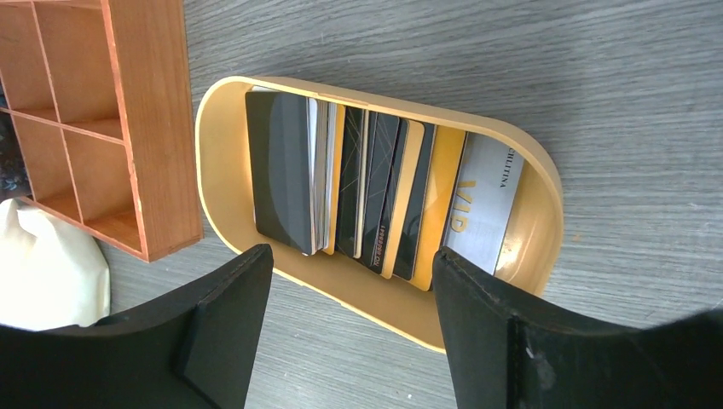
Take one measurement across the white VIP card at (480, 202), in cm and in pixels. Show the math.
True span: about 2.5 cm
Endpoints: (454, 196), (510, 210)
Span in the image = sqrt((510 - 454)^2 + (210 - 196)^2) = 58 px
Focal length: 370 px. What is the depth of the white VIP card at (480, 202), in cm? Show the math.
Depth = focal length * true span / span in the image = 370 * 2.5 / 58 = 15.9 cm
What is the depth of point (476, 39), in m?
0.160
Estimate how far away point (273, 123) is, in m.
0.194
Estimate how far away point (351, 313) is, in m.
0.245
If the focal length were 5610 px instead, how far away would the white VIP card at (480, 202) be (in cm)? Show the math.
Depth = focal length * true span / span in the image = 5610 * 2.5 / 58 = 241.8 cm
